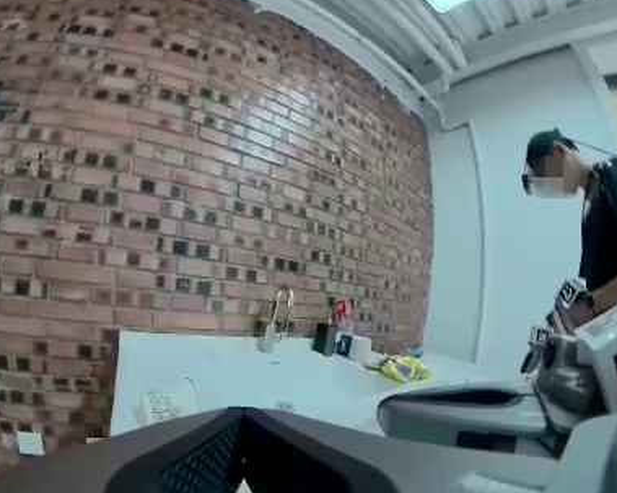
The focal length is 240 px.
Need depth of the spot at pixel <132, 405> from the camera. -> around 27.3 centimeters
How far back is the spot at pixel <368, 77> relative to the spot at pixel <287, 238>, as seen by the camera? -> around 59.4 centimeters
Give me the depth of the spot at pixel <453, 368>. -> around 110.7 centimeters
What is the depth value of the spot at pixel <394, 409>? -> around 14.0 centimeters
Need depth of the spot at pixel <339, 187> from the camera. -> around 122.6 centimeters
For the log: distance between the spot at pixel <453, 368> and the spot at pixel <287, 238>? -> around 103.3 centimeters
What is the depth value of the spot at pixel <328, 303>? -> around 111.8 centimeters
